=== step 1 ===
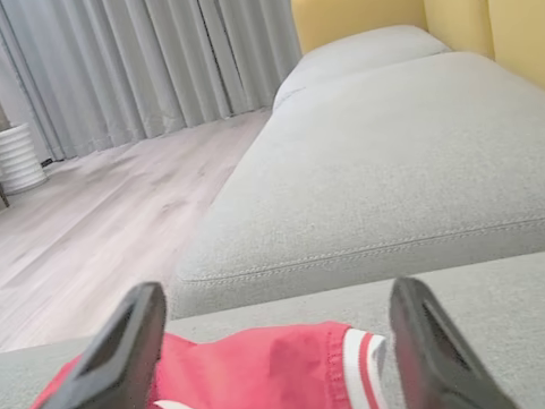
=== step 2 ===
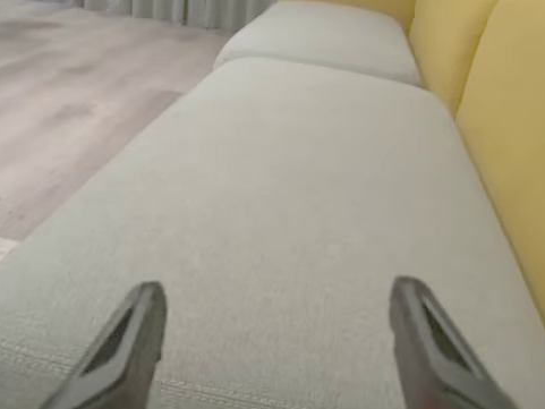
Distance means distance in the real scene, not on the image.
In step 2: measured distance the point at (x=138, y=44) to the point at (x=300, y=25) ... 1.27 m
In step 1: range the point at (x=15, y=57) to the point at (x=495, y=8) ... 3.37 m
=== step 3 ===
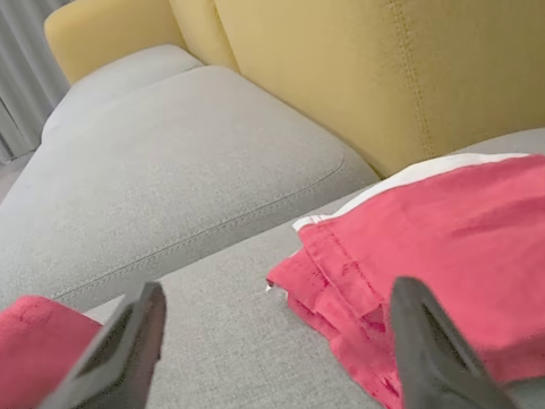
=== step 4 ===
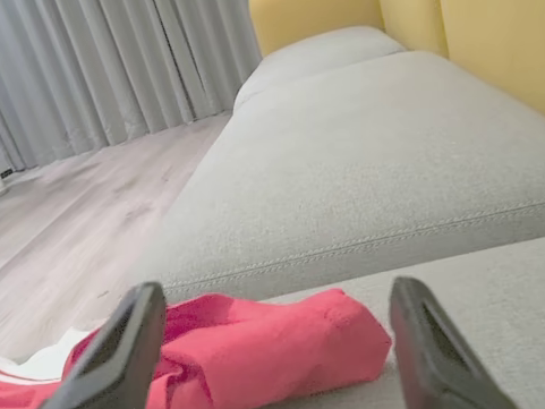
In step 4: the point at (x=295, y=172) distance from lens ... 0.71 m
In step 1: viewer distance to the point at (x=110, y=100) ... 3.84 m
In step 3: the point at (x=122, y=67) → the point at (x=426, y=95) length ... 1.84 m
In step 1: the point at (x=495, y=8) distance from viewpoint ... 1.36 m
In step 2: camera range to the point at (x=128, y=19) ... 3.34 m
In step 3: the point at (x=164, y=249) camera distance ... 0.59 m
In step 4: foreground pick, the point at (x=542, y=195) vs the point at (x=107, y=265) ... the point at (x=542, y=195)
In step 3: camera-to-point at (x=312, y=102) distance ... 0.86 m
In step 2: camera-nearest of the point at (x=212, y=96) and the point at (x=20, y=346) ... the point at (x=20, y=346)
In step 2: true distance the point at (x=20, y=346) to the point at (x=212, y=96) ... 0.66 m
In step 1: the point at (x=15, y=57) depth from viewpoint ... 3.82 m
